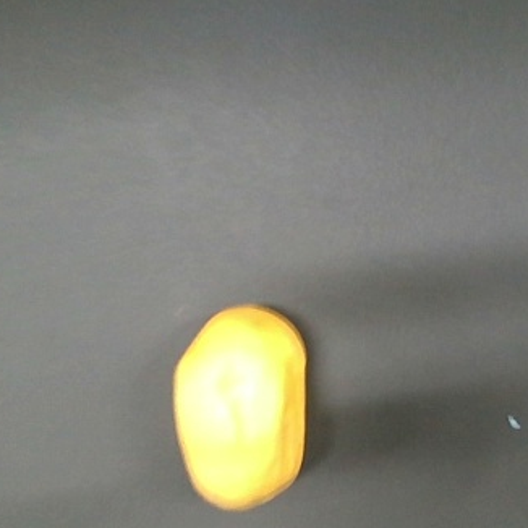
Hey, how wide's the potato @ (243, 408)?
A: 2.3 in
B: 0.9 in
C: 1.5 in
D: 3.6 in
A
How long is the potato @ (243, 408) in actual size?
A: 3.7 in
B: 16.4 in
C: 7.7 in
A
